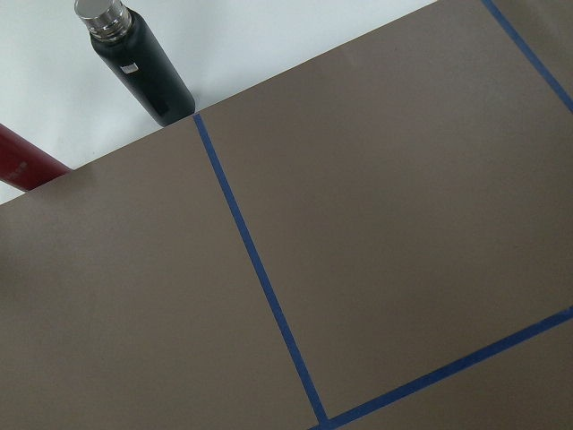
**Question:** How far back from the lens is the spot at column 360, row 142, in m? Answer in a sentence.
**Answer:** I'd say 0.50m.

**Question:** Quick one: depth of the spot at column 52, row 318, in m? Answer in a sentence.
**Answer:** The depth is 0.49m.

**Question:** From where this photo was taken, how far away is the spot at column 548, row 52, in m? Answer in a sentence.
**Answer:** The spot at column 548, row 52 sits about 0.50m away.

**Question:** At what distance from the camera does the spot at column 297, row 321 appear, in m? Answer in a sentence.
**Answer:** That's 0.45m.

